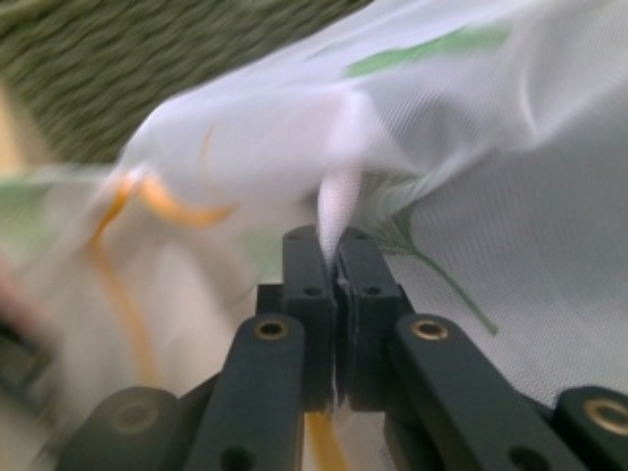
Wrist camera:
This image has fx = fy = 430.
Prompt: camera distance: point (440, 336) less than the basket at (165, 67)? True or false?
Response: True.

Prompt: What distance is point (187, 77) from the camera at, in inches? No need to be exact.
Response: About 11in.

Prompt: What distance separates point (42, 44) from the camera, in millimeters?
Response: About 213mm.

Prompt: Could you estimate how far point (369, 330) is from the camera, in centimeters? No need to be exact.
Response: About 8cm.

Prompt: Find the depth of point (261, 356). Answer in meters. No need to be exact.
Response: About 0.06m.

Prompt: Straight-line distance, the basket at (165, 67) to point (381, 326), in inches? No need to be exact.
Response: About 9in.

